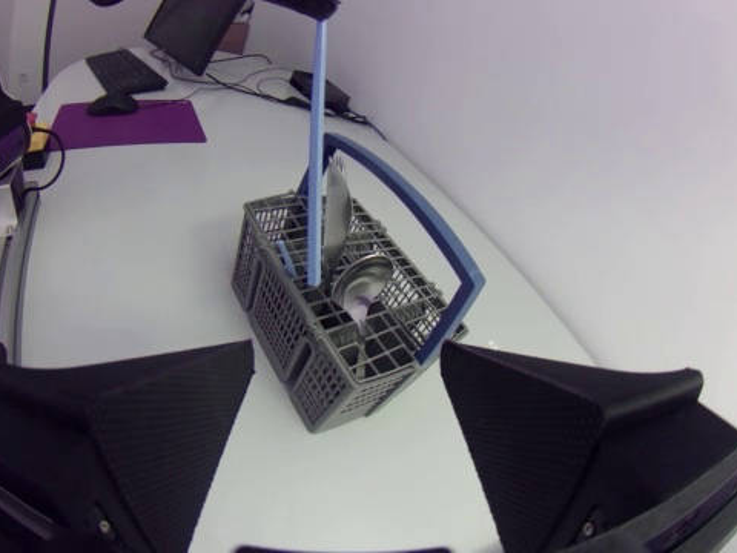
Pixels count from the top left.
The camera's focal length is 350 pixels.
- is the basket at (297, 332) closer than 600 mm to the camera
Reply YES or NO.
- YES
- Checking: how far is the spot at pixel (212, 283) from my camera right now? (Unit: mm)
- 397 mm
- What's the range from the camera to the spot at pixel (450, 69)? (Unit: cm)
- 79.3 cm
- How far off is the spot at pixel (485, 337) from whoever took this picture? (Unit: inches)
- 21.1 in
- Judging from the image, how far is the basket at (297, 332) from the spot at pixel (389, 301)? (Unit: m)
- 0.092 m
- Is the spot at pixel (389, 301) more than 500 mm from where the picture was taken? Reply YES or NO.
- NO
